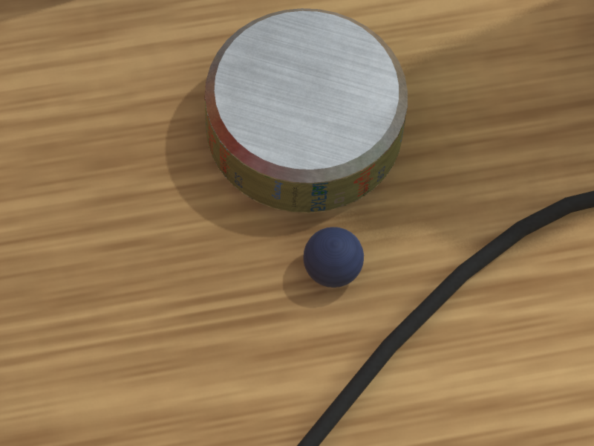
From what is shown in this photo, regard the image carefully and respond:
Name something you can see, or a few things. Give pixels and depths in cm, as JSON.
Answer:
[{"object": "can", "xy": [305, 110], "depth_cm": 75.4}]

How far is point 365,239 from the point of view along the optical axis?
76.7 centimetres

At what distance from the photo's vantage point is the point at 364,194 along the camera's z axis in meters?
0.77

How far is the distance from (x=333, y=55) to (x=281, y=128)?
4.2 centimetres

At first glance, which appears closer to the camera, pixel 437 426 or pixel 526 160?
pixel 437 426

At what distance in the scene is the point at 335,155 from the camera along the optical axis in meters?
0.74

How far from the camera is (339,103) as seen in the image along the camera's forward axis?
75.6cm

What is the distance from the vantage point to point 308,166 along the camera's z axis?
0.74 metres

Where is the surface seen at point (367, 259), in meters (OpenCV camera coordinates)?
(0.029, 0.015, 0.763)

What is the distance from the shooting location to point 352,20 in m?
0.78

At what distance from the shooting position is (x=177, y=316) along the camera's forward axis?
2.456 feet

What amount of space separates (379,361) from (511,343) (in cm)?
5.6

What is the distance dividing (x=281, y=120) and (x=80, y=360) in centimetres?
12.8

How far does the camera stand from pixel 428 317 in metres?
0.75

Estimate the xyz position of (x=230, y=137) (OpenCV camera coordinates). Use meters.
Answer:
(-0.027, -0.035, 0.748)

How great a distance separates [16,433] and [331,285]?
0.14 meters
